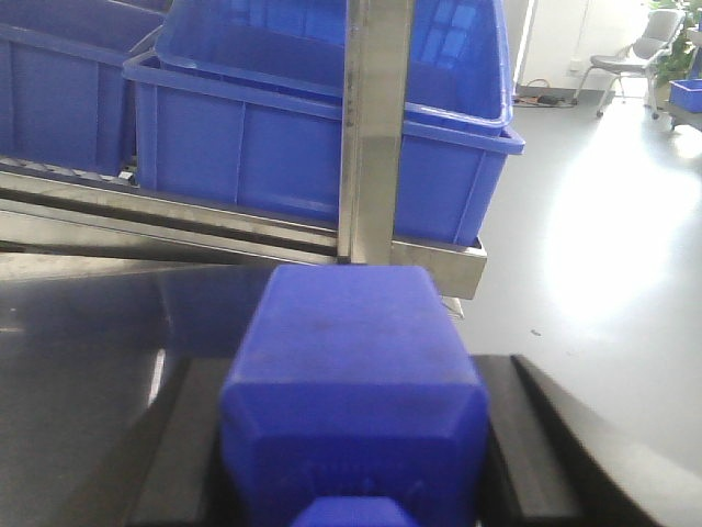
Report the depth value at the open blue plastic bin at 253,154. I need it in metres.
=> Approximately 0.665 m.
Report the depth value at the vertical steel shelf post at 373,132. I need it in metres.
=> Approximately 0.577 m.
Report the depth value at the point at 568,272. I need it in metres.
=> Approximately 2.052 m.
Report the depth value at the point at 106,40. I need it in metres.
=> Approximately 0.799 m.
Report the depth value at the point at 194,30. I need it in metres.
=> Approximately 0.715 m.
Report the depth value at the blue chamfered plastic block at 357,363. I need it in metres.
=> Approximately 0.087 m.
